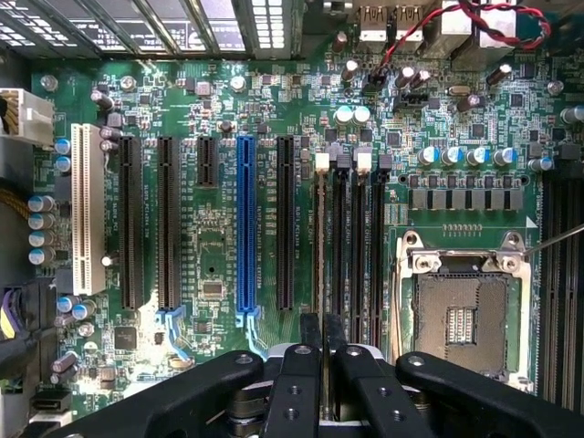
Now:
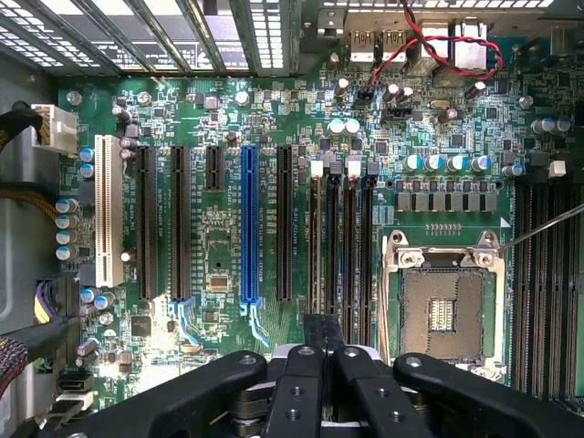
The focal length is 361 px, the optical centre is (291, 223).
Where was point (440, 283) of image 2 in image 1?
[459, 290]
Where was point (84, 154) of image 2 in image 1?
[60, 146]
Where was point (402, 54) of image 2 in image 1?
[419, 32]
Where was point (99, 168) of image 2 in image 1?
[76, 161]
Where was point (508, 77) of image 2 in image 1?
[536, 59]
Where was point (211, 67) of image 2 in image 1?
[203, 48]
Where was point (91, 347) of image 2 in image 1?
[69, 361]
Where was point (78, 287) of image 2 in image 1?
[55, 295]
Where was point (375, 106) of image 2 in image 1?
[387, 92]
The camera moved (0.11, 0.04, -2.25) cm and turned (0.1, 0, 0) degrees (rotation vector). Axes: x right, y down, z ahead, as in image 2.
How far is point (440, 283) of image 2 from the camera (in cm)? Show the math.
In image 1: (459, 290)
Lens distortion: small
With the camera's turn undone = (459, 290) rotated by (-0.1, 0, 0) degrees = (459, 291)
Shift in x = 459 - 440 = 19 px
Pixels from centre = 459 - 291 = 168 px
Depth = (focal length × move right - pixels from centre × move ahead) / shift = (361 × 0.11 - 168 × (-2.25)) / 19 = (39.71 - (-378)) / 19 = 417.71 / 19 = 22.0 cm
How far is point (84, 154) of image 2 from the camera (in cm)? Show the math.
In image 1: (60, 146)
Lens distortion: small
With the camera's turn undone = (60, 146) rotated by (-0.1, 0, 0) degrees = (60, 147)
Shift in x = 60 - 84 = -24 px
Pixels from centre = 60 - 291 = -231 px
Depth = (focal length × move right - pixels from centre × move ahead) / shift = (361 × 0.11 - (-231) × (-2.25)) / (-24) = (39.71 - 519.75) / (-24) = -480.04 / (-24) = 20.0 cm
